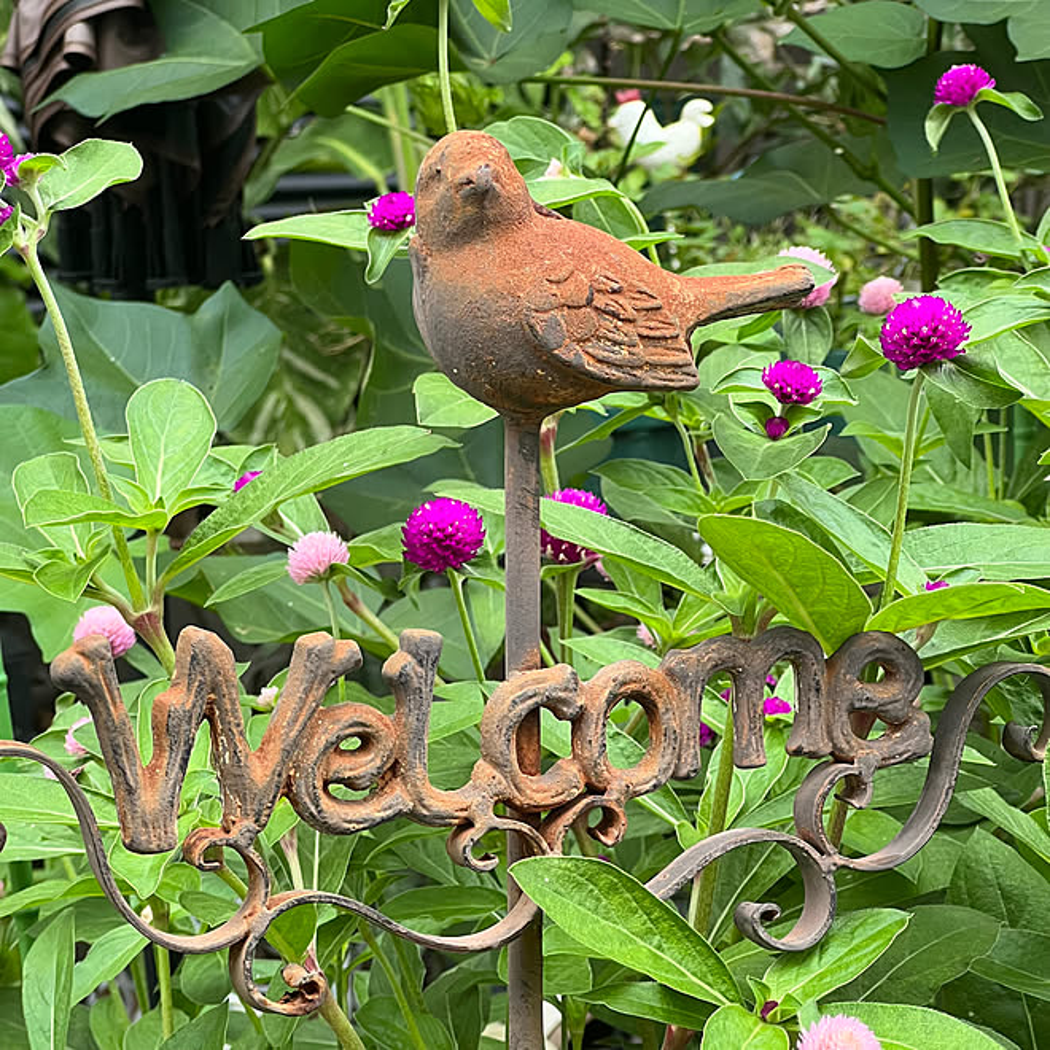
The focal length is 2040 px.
Along its longest axis, the green stem at (x=81, y=412) measures 5 in.
The camera sees the green stem at (x=81, y=412) at a depth of 28 in.
Relative to the camera, the rusty metal bird figurine at (x=554, y=293) sits at a depth of 23 in.
The actual length of the green leaf at (x=304, y=481) is close to 4 in.
The true width of the rusty metal bird figurine at (x=554, y=293) is 2 in.
Measured in 3D, the distance from the green leaf at (x=304, y=481) to the rusty metal bird figurine at (x=554, y=293) is 6 in.
